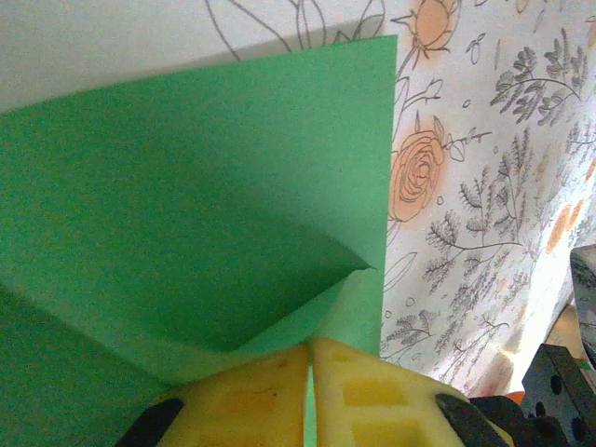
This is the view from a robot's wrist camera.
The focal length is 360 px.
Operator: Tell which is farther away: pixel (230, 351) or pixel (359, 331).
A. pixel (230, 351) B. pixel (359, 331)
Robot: B
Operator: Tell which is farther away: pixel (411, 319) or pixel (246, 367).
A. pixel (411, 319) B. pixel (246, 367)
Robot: A
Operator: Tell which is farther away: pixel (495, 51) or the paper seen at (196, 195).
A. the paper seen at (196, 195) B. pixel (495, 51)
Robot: B
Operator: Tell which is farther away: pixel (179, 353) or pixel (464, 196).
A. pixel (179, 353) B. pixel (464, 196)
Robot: B
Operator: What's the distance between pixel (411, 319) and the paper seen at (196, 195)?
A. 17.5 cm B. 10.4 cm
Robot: B
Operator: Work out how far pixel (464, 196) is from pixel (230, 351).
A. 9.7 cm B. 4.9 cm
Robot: A
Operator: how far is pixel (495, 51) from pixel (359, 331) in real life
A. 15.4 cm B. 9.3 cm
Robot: B
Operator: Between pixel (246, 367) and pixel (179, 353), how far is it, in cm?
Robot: 1.6 cm
